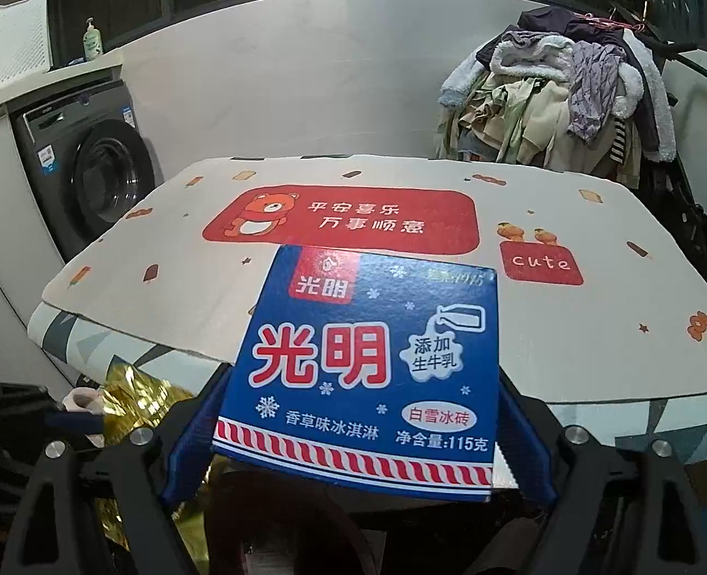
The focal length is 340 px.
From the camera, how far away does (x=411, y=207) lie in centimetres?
45.7

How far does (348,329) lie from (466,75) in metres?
1.157

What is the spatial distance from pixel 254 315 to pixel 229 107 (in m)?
1.333

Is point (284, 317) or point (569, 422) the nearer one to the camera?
point (284, 317)

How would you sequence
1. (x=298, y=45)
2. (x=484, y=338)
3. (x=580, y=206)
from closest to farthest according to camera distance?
1. (x=484, y=338)
2. (x=580, y=206)
3. (x=298, y=45)

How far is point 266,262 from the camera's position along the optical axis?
1.246ft

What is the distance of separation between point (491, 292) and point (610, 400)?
0.197 meters

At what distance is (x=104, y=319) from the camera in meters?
0.325

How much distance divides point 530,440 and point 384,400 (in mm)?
43

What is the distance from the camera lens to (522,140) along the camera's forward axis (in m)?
0.712

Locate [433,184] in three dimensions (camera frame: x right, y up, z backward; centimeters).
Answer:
(12.9, 16.6, -51.7)

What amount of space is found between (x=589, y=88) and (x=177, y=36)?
4.627ft

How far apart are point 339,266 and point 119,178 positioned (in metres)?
1.416

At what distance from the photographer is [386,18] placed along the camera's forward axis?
93.5 cm

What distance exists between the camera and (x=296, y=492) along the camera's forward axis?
1.143 feet

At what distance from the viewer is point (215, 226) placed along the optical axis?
1.537ft

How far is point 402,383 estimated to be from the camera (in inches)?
3.70

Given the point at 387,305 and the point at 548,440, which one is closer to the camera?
the point at 548,440

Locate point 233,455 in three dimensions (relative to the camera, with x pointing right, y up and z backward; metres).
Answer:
(-0.034, -0.048, -0.084)

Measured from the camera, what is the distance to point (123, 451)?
6.4cm

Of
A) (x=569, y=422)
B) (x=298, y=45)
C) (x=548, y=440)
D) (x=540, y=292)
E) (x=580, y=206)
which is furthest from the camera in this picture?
(x=298, y=45)

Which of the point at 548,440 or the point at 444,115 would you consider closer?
the point at 548,440

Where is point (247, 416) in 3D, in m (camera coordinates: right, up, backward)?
(-0.031, -0.038, -0.090)
